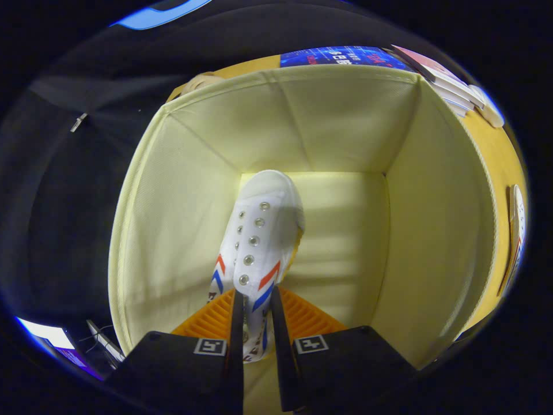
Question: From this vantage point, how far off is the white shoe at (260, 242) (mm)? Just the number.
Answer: 130

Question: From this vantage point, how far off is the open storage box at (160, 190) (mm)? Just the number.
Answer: 126

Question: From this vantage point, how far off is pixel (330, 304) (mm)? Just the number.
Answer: 197

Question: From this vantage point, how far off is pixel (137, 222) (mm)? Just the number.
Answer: 107

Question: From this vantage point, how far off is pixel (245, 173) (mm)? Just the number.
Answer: 248

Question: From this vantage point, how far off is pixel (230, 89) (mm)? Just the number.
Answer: 99

